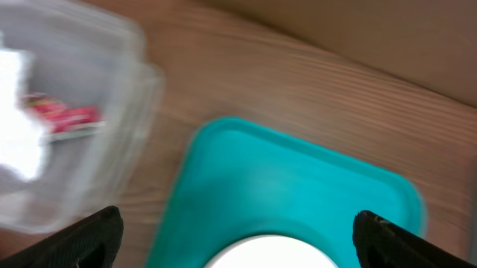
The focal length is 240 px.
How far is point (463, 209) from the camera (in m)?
0.33
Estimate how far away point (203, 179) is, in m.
0.30
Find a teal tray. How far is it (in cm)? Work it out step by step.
Location: (265, 184)
Edge pixels: (173, 192), (417, 192)
Size in the image = 417 - 173 = 244 px
Actual size ≈ 31.6 cm
Distance from the camera = focal length · actual size / size in the image = 240 · 31.6 / 244 = 31.1 cm
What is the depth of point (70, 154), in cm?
28.6
